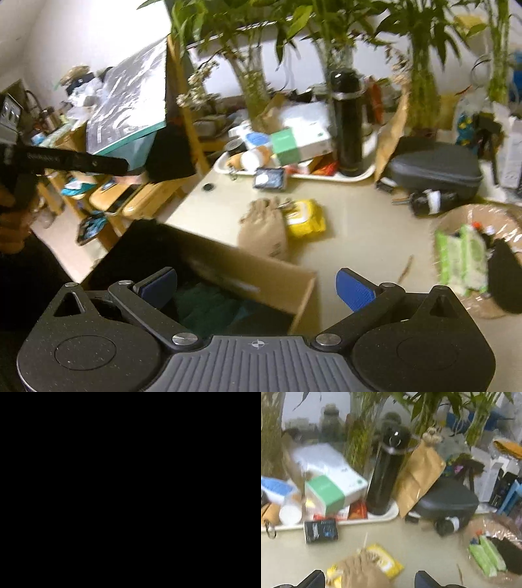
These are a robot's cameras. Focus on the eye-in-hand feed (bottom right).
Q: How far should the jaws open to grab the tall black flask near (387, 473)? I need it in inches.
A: The width across the tall black flask near (387, 473) works out to 2.3 inches.
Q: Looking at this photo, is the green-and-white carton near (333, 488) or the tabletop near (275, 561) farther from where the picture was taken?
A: For the green-and-white carton near (333, 488) versus the tabletop near (275, 561), the deeper object is the green-and-white carton.
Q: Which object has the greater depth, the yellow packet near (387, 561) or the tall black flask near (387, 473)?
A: Comparing the yellow packet near (387, 561) with the tall black flask near (387, 473), the object at greater depth is the tall black flask.
